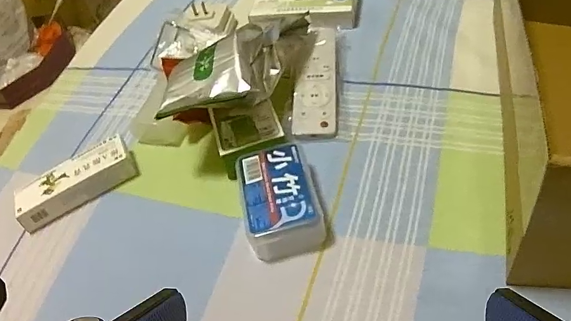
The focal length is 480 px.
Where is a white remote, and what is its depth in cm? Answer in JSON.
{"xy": [317, 85], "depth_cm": 44.3}
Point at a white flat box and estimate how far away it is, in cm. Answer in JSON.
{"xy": [306, 3], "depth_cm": 52.1}
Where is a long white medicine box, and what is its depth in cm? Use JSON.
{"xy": [76, 182], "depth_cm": 38.5}
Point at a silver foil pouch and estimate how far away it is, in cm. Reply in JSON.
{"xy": [219, 70], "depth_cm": 35.7}
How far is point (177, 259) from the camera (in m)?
0.355
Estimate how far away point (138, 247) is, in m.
0.367
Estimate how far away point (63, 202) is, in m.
0.388
